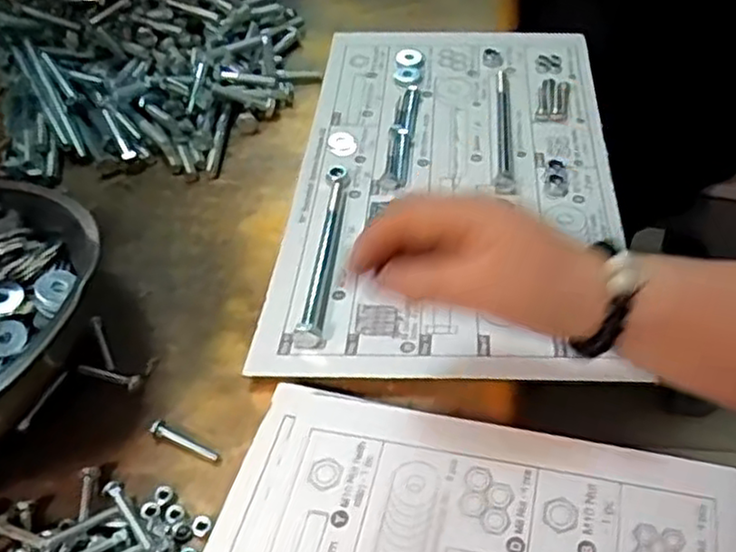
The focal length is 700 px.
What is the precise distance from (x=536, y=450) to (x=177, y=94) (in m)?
0.417

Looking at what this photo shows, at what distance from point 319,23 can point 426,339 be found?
44.2cm

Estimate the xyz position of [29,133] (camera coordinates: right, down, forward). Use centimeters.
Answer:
(-26.0, -11.0, 58.2)

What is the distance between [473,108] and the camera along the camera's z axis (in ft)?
1.958

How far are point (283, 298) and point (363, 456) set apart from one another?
0.129 metres

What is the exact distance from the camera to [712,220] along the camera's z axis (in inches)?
36.43

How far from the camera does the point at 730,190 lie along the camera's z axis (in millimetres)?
904

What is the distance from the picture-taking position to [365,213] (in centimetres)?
51.5

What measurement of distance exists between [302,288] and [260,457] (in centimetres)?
11.8

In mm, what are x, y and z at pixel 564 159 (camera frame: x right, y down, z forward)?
(154, -91, 540)

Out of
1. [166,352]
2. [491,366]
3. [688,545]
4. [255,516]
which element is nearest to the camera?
[688,545]

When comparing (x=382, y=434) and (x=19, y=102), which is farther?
(x=19, y=102)

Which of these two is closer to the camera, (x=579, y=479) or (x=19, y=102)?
(x=579, y=479)

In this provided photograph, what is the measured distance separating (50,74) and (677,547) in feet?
1.907

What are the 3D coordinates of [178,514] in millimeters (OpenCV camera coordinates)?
(-97, 124, 372)

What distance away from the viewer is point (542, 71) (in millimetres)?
622

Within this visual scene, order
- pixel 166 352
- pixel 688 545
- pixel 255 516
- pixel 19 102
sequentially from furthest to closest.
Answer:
pixel 19 102 > pixel 166 352 > pixel 255 516 > pixel 688 545

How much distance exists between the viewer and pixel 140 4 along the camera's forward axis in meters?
0.646

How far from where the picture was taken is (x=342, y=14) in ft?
2.494

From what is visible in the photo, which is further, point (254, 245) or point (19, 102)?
point (19, 102)

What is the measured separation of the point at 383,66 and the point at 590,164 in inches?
8.60

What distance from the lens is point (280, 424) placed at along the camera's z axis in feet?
1.304

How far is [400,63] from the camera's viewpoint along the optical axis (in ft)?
2.125
